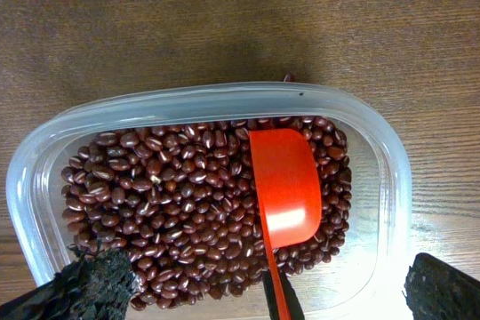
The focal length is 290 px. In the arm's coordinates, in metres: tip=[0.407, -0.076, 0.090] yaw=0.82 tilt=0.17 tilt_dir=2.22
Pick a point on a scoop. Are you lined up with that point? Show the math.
Scoop: at (287, 182)
Where the gripper would land: (272, 222)
Gap right in the image ≈ 0.006 m
Gap up in the image ≈ 0.015 m
Image right, in the arm's axes = (cos(yaw), sin(yaw)) = (cos(0.82), sin(0.82)) = (0.682, 0.731)
Image up, in the arm's axes = (-sin(yaw), cos(yaw)) = (-0.731, 0.682)
Move = gap right * image right + gap up * image up = 0.006 * (0.682, 0.731) + 0.015 * (-0.731, 0.682) = (-0.007, 0.015) m
Target = tip + move = (0.407, -0.076) + (-0.007, 0.015) = (0.400, -0.061) m
Distance to move = sqrt((-0.007)^2 + 0.015^2) = 0.017 m
Lined up (within 0.02 m)? 0.017 < 0.02, so yes
